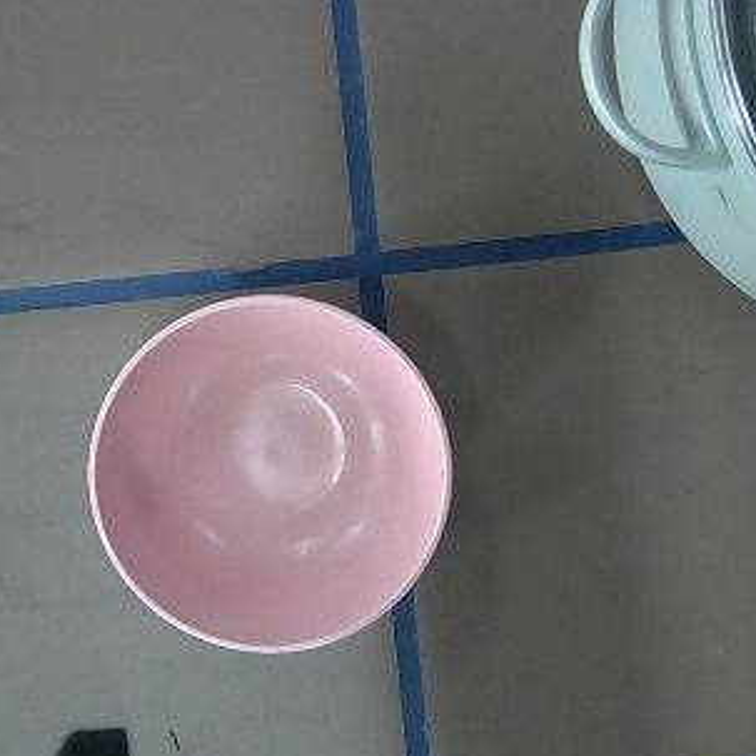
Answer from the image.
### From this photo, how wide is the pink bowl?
Around 13.4cm, I'd say.

